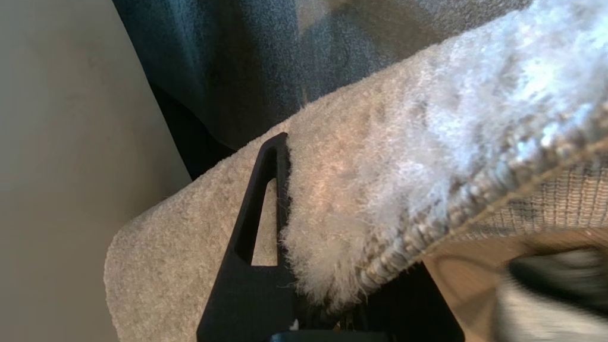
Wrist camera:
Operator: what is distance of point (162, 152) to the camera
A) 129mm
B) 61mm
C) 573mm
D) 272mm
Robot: D) 272mm
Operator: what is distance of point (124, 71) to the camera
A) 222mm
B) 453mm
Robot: A) 222mm
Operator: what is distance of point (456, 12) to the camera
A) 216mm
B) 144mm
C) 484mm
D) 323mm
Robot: A) 216mm
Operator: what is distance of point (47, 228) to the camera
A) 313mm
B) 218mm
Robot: B) 218mm
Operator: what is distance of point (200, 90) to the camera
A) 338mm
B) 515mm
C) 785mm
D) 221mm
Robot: B) 515mm
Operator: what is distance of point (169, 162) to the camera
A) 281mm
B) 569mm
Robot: A) 281mm
